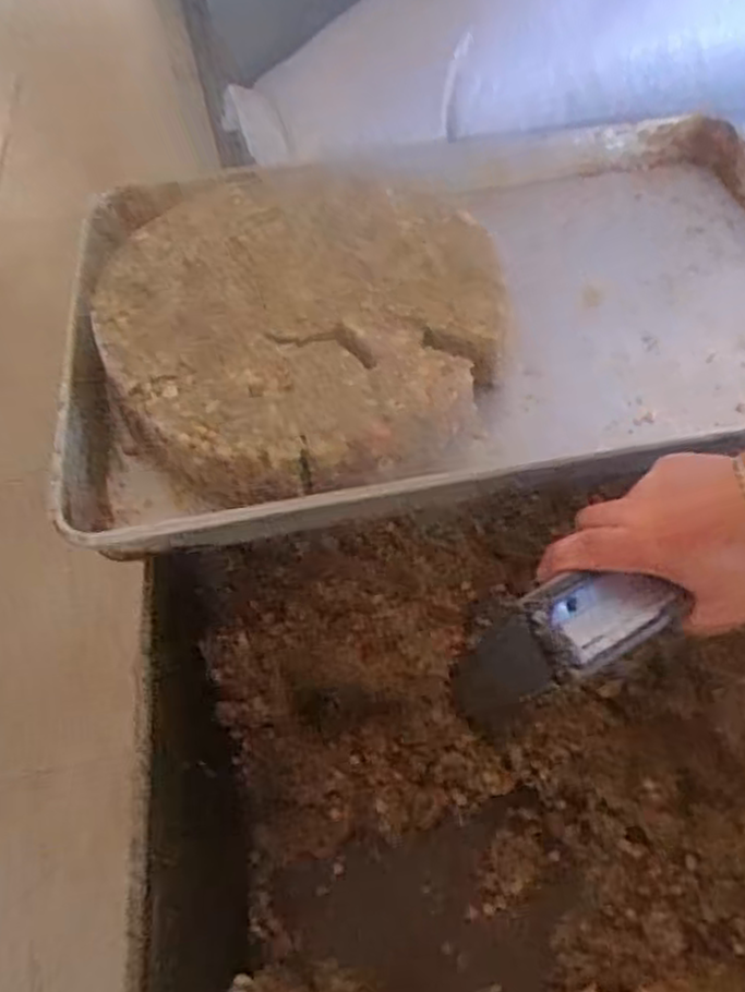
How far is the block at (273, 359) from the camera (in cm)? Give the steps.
Edges: (89, 323), (505, 323)
True size: about 32.1 cm
Size in pixels = 505 - 89 = 416 px
Focal length: about 810 px
Depth = focal length * true size / size in pixels = 810 * 32.1 / 416 = 62.5 cm
